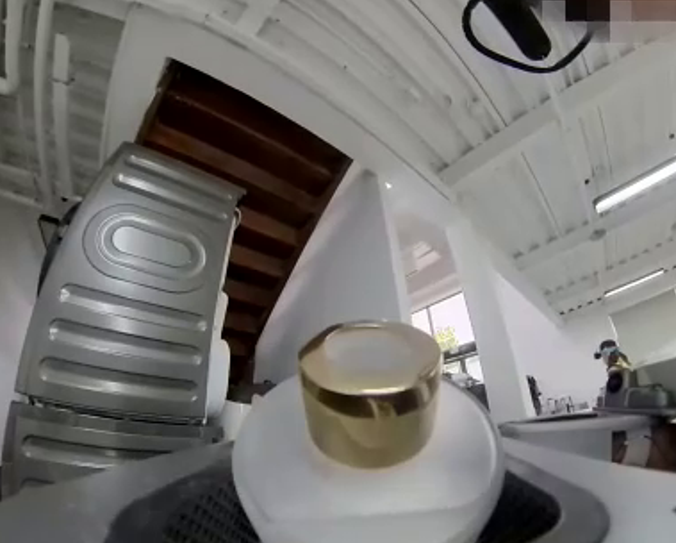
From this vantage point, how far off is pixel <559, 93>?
1.39 meters
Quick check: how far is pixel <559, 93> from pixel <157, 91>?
2.54 meters
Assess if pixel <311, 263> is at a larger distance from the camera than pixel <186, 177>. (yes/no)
yes
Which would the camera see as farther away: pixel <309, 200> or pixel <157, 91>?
pixel <309, 200>
